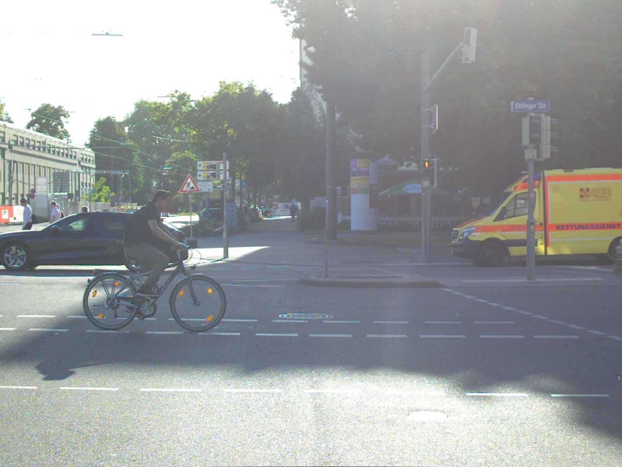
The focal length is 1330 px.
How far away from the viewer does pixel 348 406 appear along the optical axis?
10662mm

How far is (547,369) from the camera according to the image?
13.4 m

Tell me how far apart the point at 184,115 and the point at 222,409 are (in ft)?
226

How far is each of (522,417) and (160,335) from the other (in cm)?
689

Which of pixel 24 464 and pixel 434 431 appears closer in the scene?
pixel 24 464

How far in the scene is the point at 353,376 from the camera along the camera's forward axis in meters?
12.6

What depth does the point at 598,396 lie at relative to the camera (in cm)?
1157

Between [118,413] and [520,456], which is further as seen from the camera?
[118,413]

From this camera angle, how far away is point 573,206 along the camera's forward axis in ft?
122

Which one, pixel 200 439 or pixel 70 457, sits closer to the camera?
pixel 70 457

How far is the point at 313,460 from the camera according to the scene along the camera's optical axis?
842 cm

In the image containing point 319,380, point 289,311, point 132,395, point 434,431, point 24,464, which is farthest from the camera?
point 289,311

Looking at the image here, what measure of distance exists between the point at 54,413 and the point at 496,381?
4.30 meters

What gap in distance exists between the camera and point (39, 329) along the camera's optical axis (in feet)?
54.7

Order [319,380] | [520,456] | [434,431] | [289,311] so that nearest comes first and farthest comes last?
[520,456]
[434,431]
[319,380]
[289,311]

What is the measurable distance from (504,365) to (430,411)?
3455mm

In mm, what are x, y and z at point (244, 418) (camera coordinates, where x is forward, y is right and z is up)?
(10054, -499, -1382)

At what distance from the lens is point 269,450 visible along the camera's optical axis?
876cm

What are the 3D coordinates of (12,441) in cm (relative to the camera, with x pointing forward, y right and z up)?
(896, -201, -138)

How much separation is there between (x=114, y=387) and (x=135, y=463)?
11.5 ft

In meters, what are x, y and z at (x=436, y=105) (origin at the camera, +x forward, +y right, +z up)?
(40.56, 3.83, 3.88)

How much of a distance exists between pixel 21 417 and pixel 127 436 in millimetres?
1194

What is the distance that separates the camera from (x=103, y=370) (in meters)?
12.8
